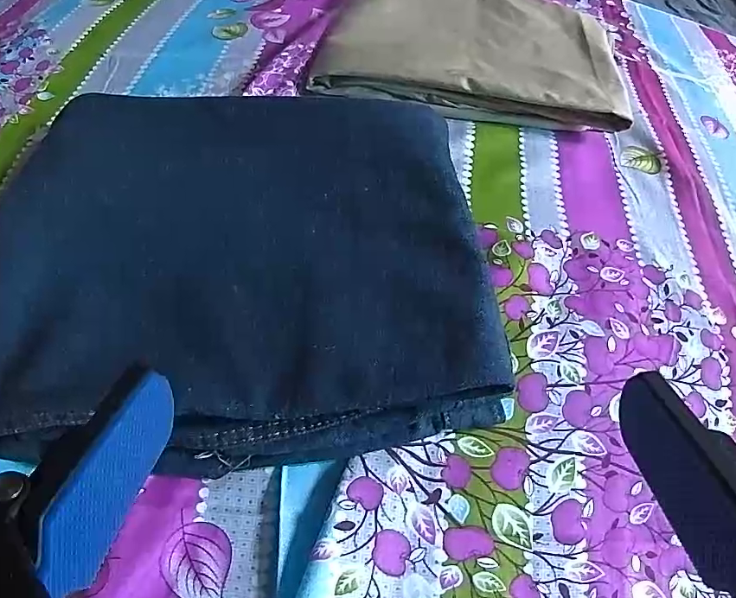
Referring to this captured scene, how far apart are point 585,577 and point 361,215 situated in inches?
10.04

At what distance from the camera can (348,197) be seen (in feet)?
1.090

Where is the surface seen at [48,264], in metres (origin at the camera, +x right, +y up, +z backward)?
(-0.199, 0.014, -0.290)

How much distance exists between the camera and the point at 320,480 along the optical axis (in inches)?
11.01

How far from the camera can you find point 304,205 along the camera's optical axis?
329mm

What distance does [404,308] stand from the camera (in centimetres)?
29.0

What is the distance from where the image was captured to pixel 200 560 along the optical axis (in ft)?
0.808

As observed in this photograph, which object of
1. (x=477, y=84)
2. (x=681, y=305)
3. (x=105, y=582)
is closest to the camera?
(x=105, y=582)

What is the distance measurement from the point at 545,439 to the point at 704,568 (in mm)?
242

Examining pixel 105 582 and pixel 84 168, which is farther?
pixel 84 168

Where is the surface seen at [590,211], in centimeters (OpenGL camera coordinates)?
(18.8, 7.1, -42.0)

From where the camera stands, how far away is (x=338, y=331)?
282 millimetres

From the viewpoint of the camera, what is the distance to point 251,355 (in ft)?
0.895

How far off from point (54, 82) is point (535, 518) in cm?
57.8

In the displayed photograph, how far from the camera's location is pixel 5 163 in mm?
385

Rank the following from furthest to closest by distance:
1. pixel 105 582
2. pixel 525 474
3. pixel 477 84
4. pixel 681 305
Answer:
1. pixel 477 84
2. pixel 681 305
3. pixel 525 474
4. pixel 105 582

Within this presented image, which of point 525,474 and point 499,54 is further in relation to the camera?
point 499,54

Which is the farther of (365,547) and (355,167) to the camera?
(355,167)

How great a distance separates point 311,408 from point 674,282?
1.000ft

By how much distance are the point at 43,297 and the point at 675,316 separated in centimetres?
43.5

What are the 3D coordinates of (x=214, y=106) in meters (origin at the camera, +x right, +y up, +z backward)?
(-0.118, 0.141, -0.370)

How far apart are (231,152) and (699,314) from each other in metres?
0.370

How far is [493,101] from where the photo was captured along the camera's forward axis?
1.509 feet
